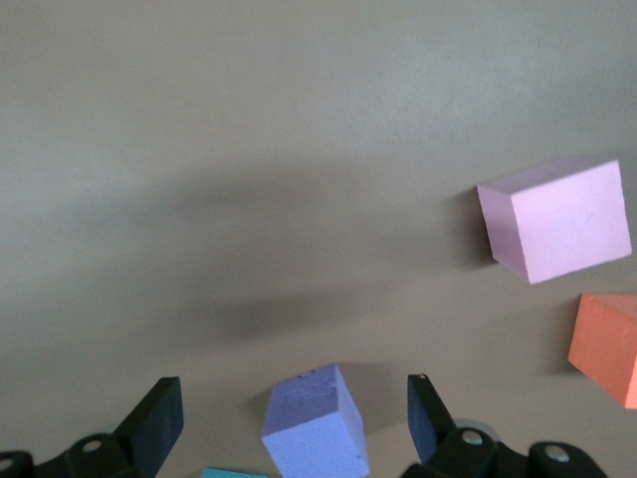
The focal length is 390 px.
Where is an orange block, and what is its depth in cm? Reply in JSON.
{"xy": [609, 349], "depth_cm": 27.0}
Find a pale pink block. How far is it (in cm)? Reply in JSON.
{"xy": [557, 218], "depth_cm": 23.0}
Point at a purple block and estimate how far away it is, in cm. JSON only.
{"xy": [316, 422], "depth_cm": 26.5}
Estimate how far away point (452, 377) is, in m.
0.320
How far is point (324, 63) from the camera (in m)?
0.264
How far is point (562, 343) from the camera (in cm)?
31.2
